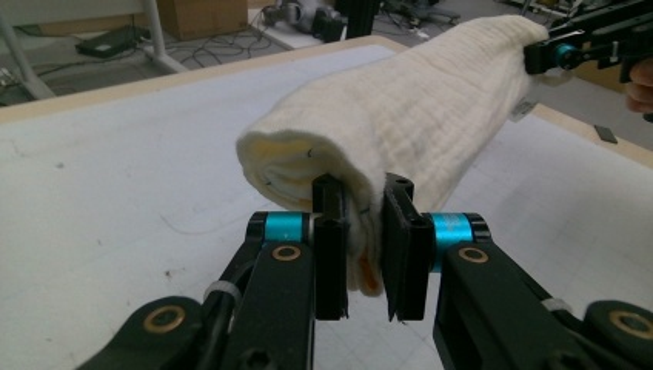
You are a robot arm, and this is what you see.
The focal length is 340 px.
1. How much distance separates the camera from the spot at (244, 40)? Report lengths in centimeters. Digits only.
229.1
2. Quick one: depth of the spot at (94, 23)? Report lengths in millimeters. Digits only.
2014
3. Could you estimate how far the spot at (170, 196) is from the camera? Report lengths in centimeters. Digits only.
26.9
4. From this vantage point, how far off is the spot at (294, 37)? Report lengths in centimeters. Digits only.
233.9
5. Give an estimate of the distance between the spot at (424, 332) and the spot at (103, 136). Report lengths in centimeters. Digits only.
32.5
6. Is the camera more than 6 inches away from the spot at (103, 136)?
Yes
